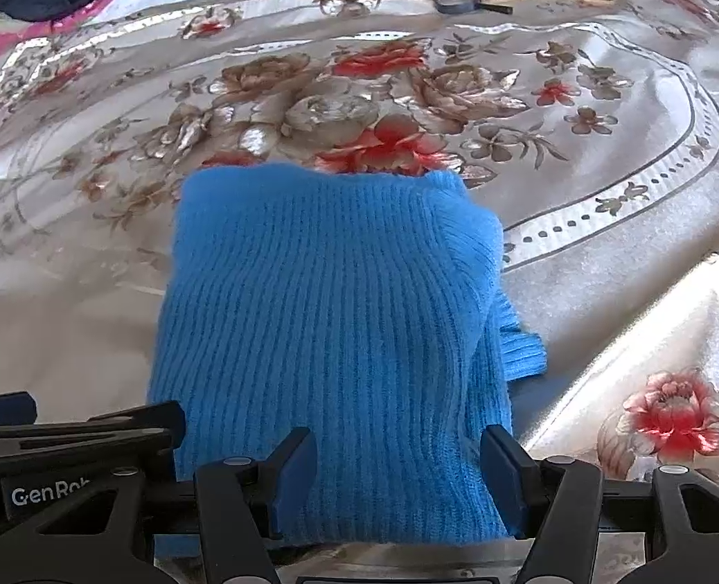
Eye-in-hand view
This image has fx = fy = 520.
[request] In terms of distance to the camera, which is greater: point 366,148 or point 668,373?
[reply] Point 366,148
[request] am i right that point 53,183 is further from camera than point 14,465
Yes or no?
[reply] Yes
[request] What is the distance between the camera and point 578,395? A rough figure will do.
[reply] About 216 millimetres
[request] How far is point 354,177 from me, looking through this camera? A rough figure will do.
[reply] About 304 millimetres
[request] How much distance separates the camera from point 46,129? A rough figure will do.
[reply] About 497 millimetres
